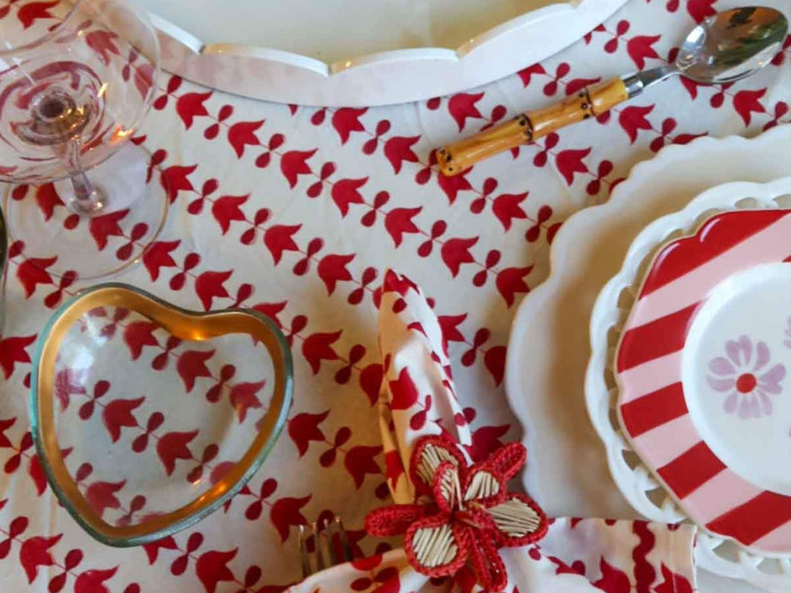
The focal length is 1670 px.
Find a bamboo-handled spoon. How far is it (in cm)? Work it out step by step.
Position in the image: (691, 60)
Endpoints: (439, 164), (786, 22)
Size in pixels = √((786 − 439)² + (164 − 22)²) = 375 px
Real size ≈ 18.5 cm
Distance from the camera = focal length × real size / size in pixels = 1670 × 18.5 / 375 = 82.4 cm
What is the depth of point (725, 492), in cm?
72.7
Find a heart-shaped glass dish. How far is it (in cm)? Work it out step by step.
Position in the image: (153, 409)
Endpoints: (41, 461), (287, 346)
Size in pixels = √((287 − 41)² + (461 − 346)²) = 272 px
Real size ≈ 12.3 cm
Distance from the camera = focal length × real size / size in pixels = 1670 × 12.3 / 272 = 75.5 cm
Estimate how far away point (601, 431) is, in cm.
73.5
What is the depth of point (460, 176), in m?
0.814
